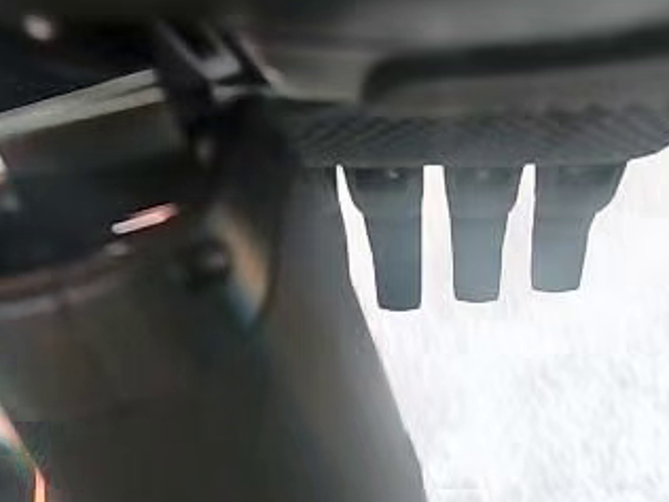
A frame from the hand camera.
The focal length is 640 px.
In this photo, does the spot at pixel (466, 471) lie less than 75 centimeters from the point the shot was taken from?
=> yes
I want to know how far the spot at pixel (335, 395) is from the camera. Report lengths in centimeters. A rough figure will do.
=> 7 centimeters, roughly.
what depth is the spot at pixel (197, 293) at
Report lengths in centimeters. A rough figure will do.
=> Depth: 6 centimeters.
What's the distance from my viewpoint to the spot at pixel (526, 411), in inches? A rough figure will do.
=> 23 inches, roughly.
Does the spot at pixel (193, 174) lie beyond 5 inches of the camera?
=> no
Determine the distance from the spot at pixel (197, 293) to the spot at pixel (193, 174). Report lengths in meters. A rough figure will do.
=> That's roughly 0.01 meters.
